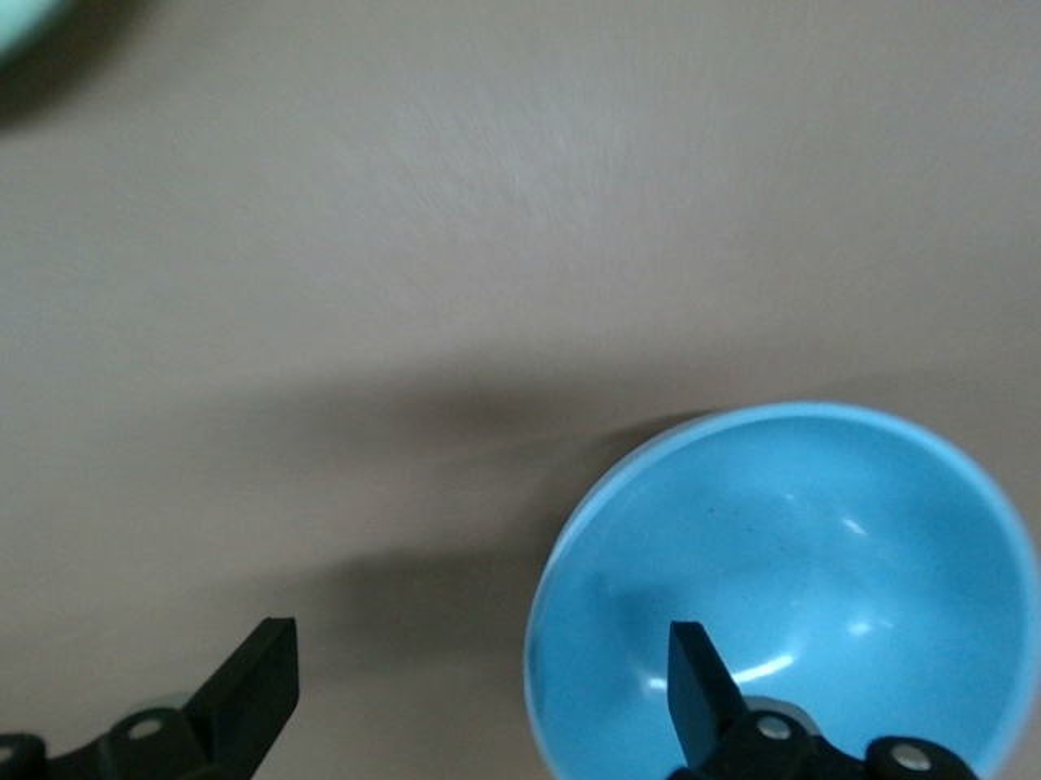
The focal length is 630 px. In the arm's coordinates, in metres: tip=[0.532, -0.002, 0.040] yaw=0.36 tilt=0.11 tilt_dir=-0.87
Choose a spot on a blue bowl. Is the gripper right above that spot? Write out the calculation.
Blue bowl: at (854, 567)
Where the gripper would land: (489, 564)
Error right in the image ~ 0.117 m
Error up in the image ~ -0.001 m
Image right, in the arm's axes = (cos(yaw), sin(yaw)) = (cos(0.36), sin(0.36)) = (0.936, 0.352)
Image up, in the arm's axes = (-sin(yaw), cos(yaw)) = (-0.352, 0.936)
Move = error right * image right + error up * image up = 0.117 * (0.936, 0.352) + (-0.001) * (-0.352, 0.936) = (0.110, 0.040) m
Goal = tip + move = (0.532, -0.002) + (0.110, 0.040) = (0.642, 0.038) m
Length of the move = sqrt(0.110**2 + 0.040**2) = 0.117 m
Lined up (within 0.02 m)? 0.117 >= 0.02, so no
